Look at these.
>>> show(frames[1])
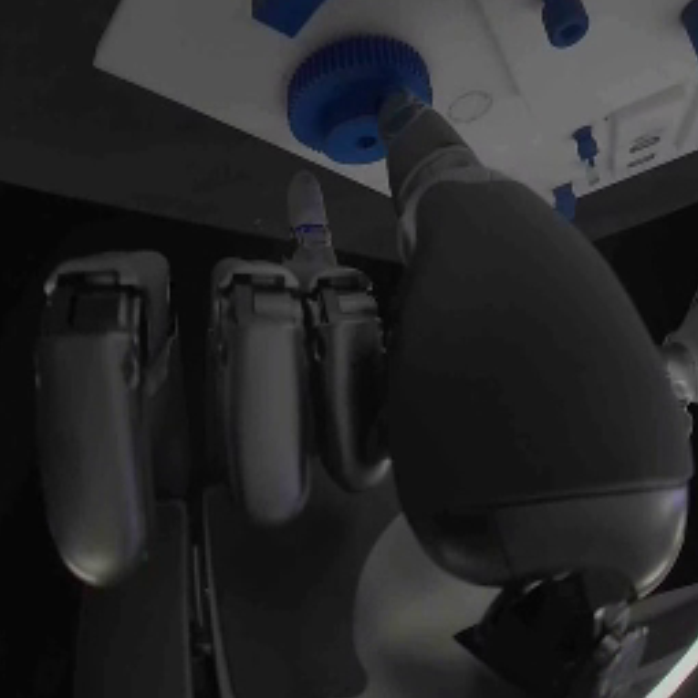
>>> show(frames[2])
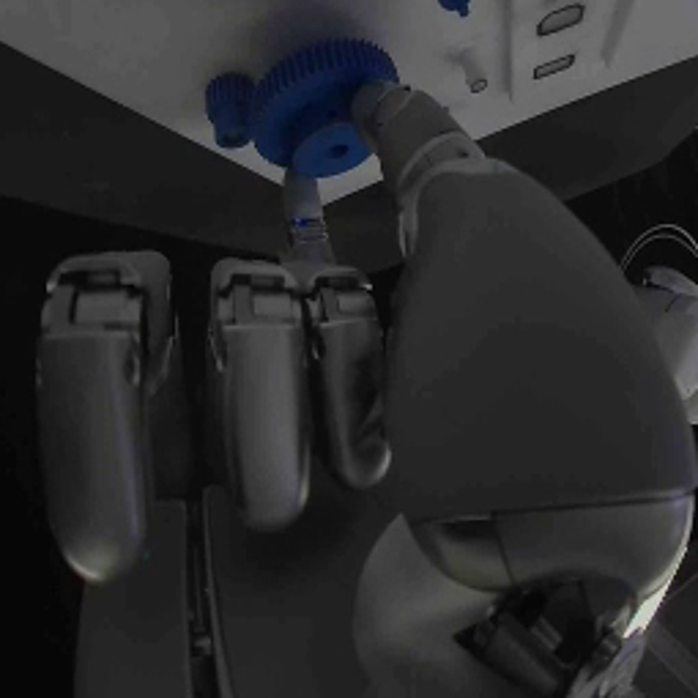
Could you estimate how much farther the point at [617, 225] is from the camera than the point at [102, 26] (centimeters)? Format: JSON {"estimate_cm": 94}
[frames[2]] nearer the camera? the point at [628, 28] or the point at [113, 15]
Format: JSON {"estimate": "point at [113, 15]"}
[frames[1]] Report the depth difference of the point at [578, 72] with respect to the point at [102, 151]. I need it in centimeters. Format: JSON {"estimate_cm": -4}
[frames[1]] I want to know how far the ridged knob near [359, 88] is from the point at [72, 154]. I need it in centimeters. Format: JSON {"estimate_cm": 16}
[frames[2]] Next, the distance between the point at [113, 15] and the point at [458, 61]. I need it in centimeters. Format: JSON {"estimate_cm": 15}
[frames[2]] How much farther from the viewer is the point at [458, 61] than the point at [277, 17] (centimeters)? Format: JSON {"estimate_cm": 4}
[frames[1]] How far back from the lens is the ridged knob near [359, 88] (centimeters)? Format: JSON {"estimate_cm": 12}
